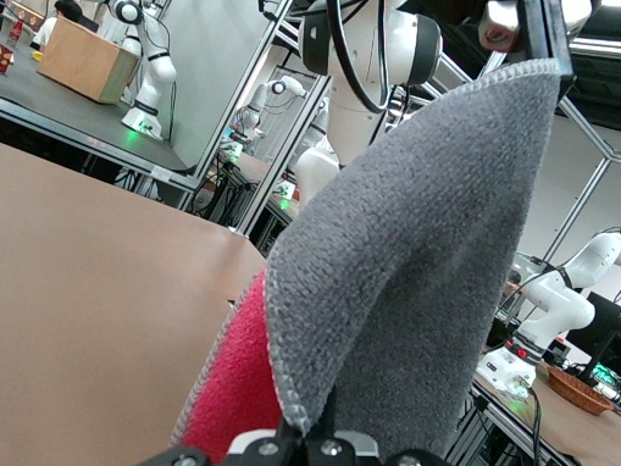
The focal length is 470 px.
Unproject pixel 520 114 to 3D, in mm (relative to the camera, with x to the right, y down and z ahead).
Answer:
(71, -40, 155)

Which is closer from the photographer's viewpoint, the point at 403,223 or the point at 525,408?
the point at 403,223

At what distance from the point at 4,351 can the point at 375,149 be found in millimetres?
587

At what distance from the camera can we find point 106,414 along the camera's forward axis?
560 millimetres

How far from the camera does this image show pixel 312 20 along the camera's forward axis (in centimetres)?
63.3

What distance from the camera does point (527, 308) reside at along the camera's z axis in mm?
1816

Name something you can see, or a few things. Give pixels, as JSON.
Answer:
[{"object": "cardboard box", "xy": [87, 60]}]

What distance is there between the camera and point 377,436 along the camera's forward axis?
0.170 m

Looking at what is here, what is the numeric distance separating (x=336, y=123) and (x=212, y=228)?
35.06 inches

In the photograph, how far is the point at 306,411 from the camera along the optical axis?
133 millimetres

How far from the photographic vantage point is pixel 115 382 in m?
0.620

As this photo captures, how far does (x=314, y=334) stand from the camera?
134mm

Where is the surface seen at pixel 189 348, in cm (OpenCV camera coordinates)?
(-19.5, 18.8, 78.3)

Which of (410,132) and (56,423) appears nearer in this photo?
(410,132)

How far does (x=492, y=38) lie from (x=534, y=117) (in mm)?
152

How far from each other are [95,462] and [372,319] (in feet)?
1.496

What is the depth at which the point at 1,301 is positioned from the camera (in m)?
0.658

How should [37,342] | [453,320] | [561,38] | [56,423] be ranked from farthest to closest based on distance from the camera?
1. [37,342]
2. [56,423]
3. [561,38]
4. [453,320]
